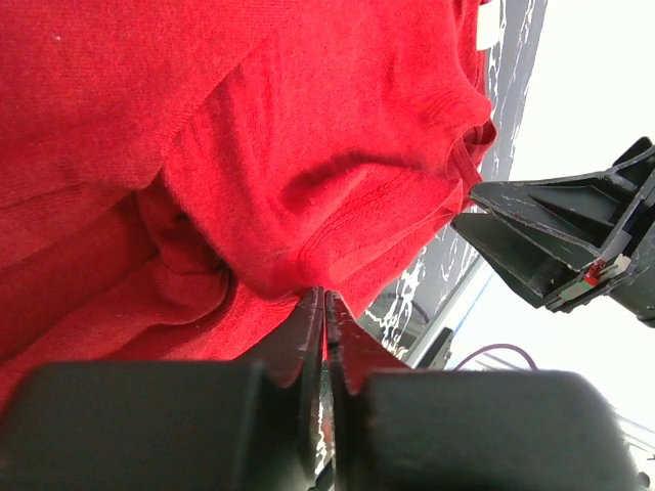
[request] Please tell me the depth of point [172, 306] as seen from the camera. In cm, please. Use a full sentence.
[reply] Point [172, 306] lies at roughly 11.8 cm from the camera.
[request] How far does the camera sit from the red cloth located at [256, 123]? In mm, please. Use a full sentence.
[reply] The camera is separated from the red cloth located at [256, 123] by 111 mm.
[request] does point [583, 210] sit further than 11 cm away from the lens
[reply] Yes.
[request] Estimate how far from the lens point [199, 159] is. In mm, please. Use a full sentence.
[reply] Relative to the camera, point [199, 159] sits at a depth of 100 mm.
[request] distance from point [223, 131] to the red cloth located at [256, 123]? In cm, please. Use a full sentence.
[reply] The vector from point [223, 131] to the red cloth located at [256, 123] has a length of 1.3 cm.
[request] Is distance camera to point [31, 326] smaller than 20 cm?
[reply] Yes.
